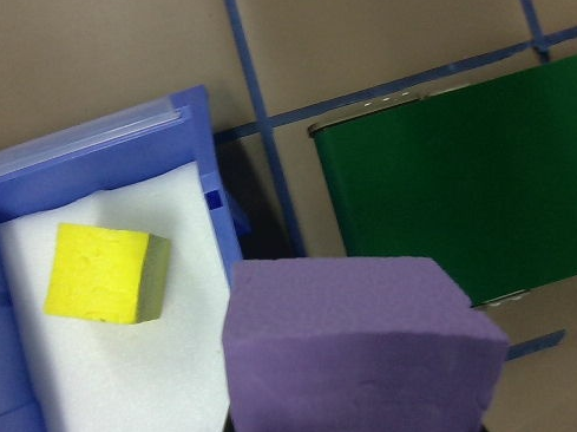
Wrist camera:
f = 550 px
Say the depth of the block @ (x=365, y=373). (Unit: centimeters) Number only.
11.6
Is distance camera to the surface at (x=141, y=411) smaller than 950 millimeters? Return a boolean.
true
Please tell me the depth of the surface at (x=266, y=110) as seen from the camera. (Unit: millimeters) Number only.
465
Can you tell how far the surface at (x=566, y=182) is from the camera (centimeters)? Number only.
37.9
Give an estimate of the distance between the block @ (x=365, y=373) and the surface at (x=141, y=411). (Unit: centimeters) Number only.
33.7
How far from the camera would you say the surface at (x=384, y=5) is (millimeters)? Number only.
472
